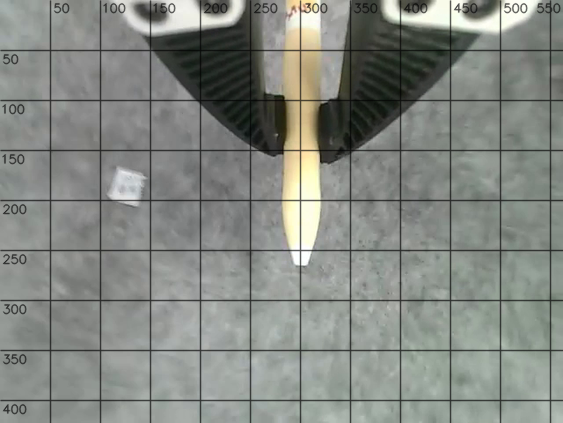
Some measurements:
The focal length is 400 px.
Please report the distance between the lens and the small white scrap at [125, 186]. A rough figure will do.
7 in
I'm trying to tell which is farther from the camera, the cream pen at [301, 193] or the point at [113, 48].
the point at [113, 48]
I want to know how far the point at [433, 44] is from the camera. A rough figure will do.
3 in
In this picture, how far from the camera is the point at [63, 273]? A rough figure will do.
6 in
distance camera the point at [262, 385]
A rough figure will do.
6 in
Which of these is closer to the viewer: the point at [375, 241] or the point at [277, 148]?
the point at [277, 148]
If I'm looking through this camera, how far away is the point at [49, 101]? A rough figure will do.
7 in
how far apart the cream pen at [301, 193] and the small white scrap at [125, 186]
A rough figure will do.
3 in
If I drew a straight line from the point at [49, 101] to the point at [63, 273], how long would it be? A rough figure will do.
3 in
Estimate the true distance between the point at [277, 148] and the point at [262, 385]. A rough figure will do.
3 in
